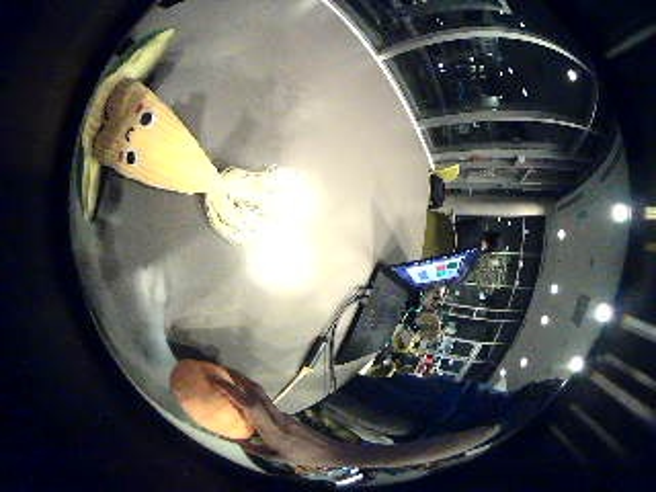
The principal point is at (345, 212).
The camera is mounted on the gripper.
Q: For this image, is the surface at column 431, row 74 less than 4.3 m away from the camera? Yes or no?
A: yes
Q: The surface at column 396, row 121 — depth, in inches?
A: Approximately 17.5 in.
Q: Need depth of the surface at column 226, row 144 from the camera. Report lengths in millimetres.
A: 120 mm from the camera.
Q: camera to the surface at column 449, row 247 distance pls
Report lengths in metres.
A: Looks like 0.787 m.
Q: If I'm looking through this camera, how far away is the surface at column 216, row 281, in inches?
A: The camera is 4.4 in from the surface at column 216, row 281.
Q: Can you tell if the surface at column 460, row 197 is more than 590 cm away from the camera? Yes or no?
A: no
